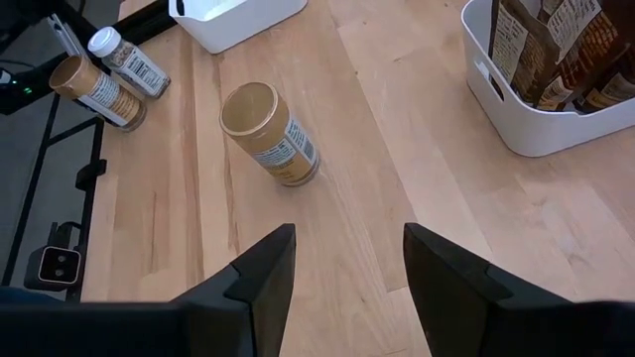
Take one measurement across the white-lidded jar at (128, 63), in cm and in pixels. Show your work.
True span ≈ 4.7 cm
Edge pixels: (119, 75), (139, 50)
Apparent span = √((139 - 119)² + (75 - 50)²) = 32 px
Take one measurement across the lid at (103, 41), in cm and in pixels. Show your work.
True span ≈ 4.4 cm
Edge pixels: (93, 53), (115, 30)
Apparent span = √((115 - 93)² + (53 - 30)²) = 32 px
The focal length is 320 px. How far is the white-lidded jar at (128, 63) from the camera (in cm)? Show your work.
Distance from the camera = focal length × true span / apparent span = 320 × 4.7 / 32 = 47.0 cm
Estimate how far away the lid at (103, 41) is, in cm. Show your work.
Distance from the camera = focal length × true span / apparent span = 320 × 4.4 / 32 = 44.0 cm
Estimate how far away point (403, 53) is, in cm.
38.6
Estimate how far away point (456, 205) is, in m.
0.292
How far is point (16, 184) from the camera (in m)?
2.183
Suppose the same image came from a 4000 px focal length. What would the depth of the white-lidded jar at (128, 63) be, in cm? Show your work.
Distance from the camera = focal length × true span / apparent span = 4000 × 4.7 / 32 = 587.5 cm
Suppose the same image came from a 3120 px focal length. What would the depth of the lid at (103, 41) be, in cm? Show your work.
Distance from the camera = focal length × true span / apparent span = 3120 × 4.4 / 32 = 429.0 cm
